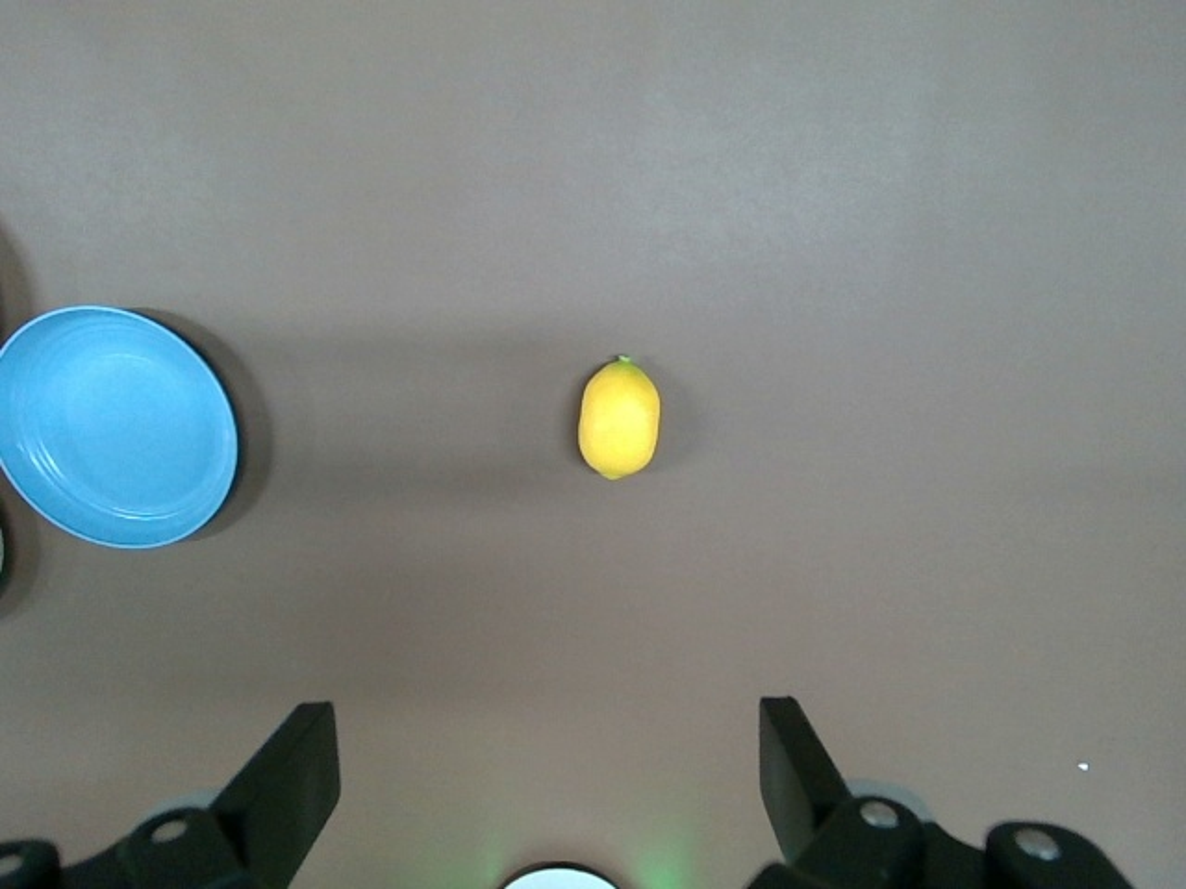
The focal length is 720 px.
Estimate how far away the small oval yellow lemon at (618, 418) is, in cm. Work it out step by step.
Actual span ~ 9.1 cm
Opposite edges: (618, 356), (618, 476)
Span in the image = 476 - 356 = 120 px
Distance from the camera = focal length * actual span / span in the image = 720 * 9.1 / 120 = 54.6 cm
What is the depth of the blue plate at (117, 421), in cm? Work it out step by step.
Actual span ~ 19.6 cm
Opposite edges: (118, 310), (118, 545)
Span in the image = 545 - 310 = 235 px
Distance from the camera = focal length * actual span / span in the image = 720 * 19.6 / 235 = 60.1 cm
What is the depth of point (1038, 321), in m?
0.552
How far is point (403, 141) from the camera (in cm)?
52.9
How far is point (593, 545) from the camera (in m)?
0.610
